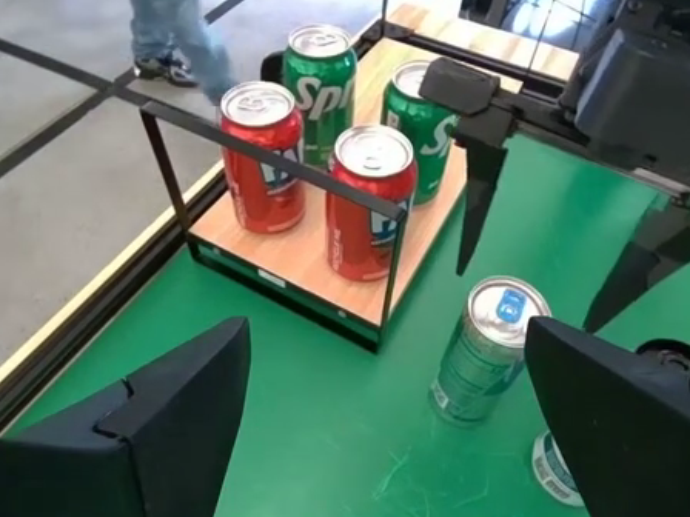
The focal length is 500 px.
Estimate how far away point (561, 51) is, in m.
0.752
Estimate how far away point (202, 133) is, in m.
0.343
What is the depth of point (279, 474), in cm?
38.8
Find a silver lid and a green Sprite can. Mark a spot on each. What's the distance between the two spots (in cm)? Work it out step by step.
Silver lid: at (375, 153), depth ≈ 35.2 cm
Green Sprite can: at (422, 119), depth ≈ 40.0 cm
Difference in the image plane ≈ 5.5 cm
Depth difference = 40.0 − 35.2 = 4.8 cm
Distance = √(difference in the image plane² + depth difference²) = √(5.5² + 4.8²) = 7.3 cm
